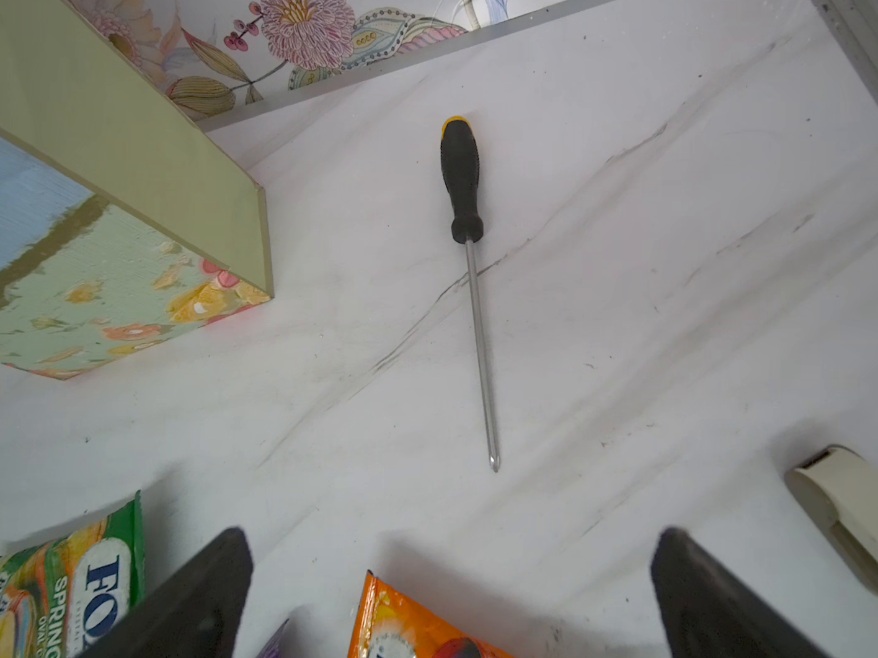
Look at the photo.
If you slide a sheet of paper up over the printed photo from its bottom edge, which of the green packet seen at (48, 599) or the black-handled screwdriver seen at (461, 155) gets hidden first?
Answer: The green packet.
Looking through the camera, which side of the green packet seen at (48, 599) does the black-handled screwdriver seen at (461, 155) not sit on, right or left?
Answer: Left.
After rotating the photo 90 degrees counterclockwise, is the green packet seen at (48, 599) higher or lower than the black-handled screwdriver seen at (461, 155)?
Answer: Lower.
